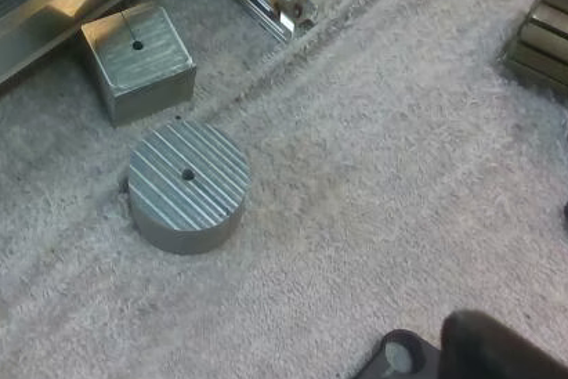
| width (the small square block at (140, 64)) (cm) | 4.3 |
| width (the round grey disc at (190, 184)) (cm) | 5.0 |
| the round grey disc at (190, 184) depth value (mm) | 340 |
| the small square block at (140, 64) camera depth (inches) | 14.3 |
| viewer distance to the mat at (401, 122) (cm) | 38.6 |
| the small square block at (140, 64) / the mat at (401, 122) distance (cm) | 12.3 |
